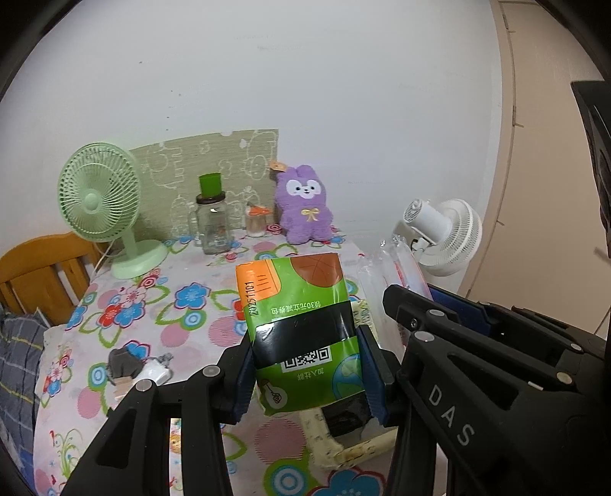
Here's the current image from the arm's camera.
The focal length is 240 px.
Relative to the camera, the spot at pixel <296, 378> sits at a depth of 0.09 metres.
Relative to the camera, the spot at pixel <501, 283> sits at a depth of 0.88 metres.
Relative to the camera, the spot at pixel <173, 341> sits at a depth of 0.31 metres.
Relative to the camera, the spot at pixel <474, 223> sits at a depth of 0.60 metres.
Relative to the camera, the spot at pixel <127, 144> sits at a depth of 0.42 metres.
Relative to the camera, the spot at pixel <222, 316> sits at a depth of 0.37 metres.
